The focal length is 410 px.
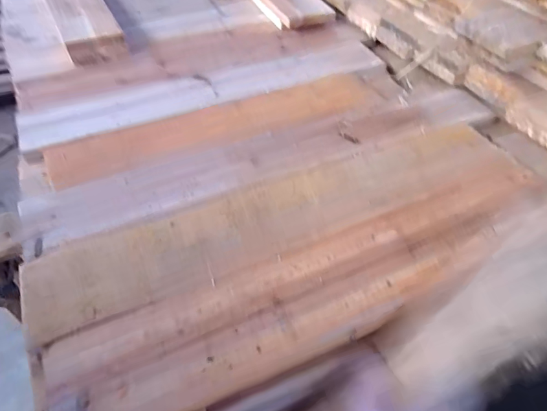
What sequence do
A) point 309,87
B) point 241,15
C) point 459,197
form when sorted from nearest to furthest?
1. point 459,197
2. point 309,87
3. point 241,15

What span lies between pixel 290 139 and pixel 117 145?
195 millimetres

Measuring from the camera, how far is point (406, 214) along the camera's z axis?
1.313ft

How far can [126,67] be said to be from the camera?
589 mm

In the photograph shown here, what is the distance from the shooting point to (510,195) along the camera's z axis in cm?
41.6

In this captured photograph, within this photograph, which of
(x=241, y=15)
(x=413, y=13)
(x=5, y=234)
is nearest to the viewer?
(x=413, y=13)

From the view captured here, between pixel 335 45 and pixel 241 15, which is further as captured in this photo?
pixel 241 15

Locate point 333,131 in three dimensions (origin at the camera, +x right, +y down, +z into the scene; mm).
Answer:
(70, -86, 485)

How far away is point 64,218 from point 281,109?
274 mm

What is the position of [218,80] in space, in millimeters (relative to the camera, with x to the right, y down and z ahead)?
(-75, -170, 561)

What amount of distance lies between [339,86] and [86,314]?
0.418m

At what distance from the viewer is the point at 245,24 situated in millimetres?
676

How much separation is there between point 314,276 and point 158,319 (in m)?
0.131

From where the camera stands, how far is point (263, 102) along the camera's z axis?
1.716ft

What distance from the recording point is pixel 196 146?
1.513ft

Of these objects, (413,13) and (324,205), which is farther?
(413,13)

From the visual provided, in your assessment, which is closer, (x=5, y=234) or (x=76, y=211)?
(x=76, y=211)

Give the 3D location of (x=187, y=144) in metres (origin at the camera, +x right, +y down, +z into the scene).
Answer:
(-0.097, -0.069, 0.464)

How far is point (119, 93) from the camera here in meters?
0.536

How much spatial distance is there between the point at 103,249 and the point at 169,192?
0.281 ft

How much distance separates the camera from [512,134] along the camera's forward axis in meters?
0.511

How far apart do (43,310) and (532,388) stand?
4.645 ft

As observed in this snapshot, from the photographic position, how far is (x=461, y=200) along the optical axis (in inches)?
16.25
